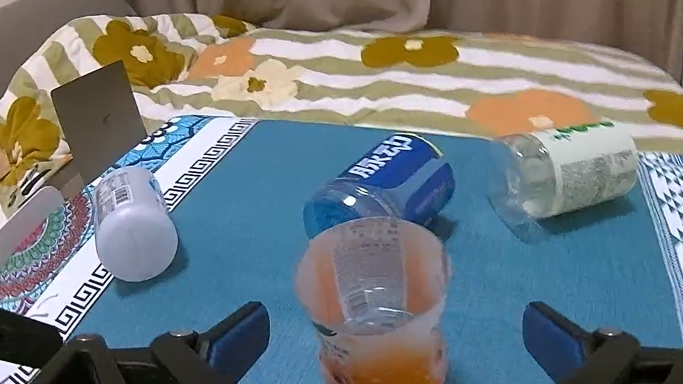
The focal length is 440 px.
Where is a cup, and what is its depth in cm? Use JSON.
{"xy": [368, 373], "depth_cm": 15.7}
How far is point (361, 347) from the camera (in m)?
0.147
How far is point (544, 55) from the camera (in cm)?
106.0
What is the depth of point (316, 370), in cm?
22.1
